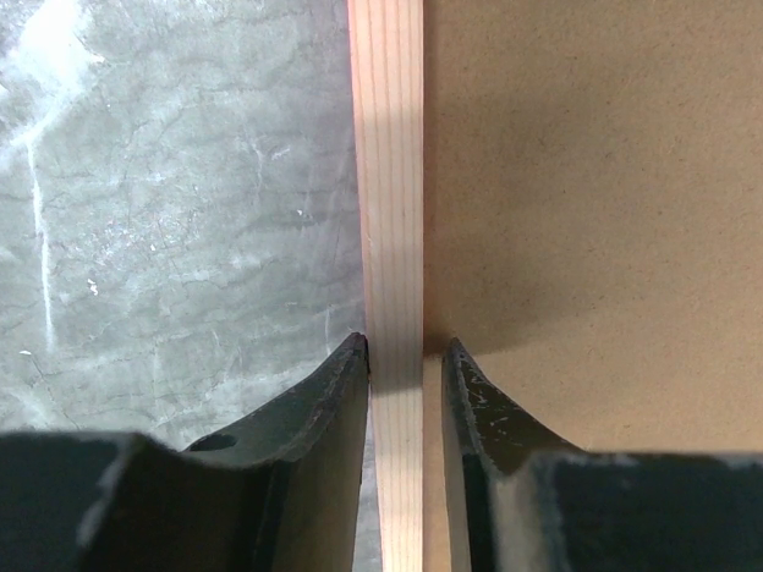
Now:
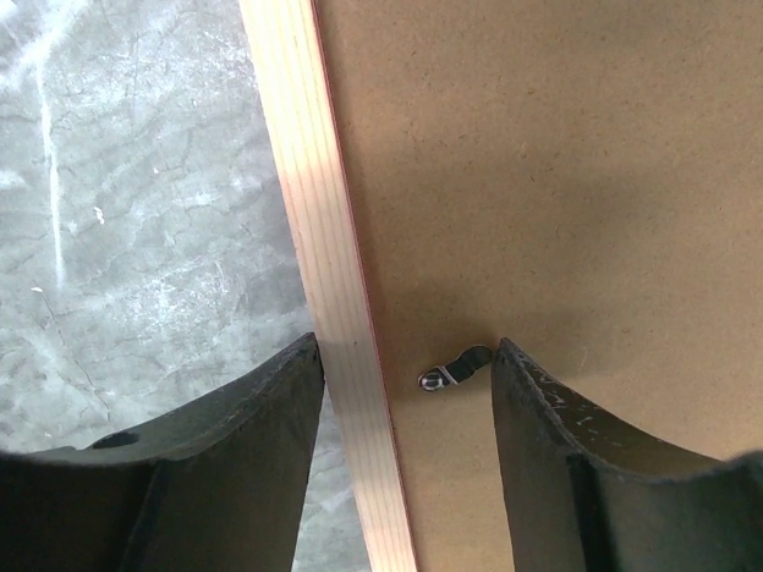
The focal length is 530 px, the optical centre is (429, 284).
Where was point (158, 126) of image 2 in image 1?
[157, 209]
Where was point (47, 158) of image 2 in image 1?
[38, 234]
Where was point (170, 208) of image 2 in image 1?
[167, 282]
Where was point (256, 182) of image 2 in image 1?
[255, 261]
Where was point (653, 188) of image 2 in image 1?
[630, 282]
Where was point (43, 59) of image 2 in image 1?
[35, 142]
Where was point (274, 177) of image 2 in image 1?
[273, 256]
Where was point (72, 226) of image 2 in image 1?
[64, 297]
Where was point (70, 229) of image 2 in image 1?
[61, 299]
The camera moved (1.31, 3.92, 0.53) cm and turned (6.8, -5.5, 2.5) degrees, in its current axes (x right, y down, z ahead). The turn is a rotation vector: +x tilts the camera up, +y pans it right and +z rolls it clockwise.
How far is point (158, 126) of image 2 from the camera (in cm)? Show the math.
In image 1: (157, 209)
Lens distortion: small
With the camera's turn undone = (157, 209) rotated by (-6.8, 5.5, -2.5) degrees = (219, 284)
Shift in y = 284 - 126 = 158 px
Pixels from centre = 284 - 284 = 0 px
Depth = (focal length * move down - pixels from centre * move ahead) / shift = (530 * 3.92 - 0 * 0.53) / 158 = (2077.6 - 0) / 158 = 2077.6 / 158 = 13.1 cm
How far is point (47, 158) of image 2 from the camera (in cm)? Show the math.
In image 1: (38, 234)
Lens distortion: small
With the camera's turn undone = (38, 234) rotated by (-6.8, 5.5, -2.5) degrees = (112, 313)
Shift in y = 313 - 158 = 155 px
Pixels from centre = 313 - 284 = 29 px
Depth = (focal length * move down - pixels from centre * move ahead) / shift = (530 * 3.92 - 29 * 0.53) / 155 = (2077.6 - 15.37) / 155 = 2062.23 / 155 = 13.3 cm
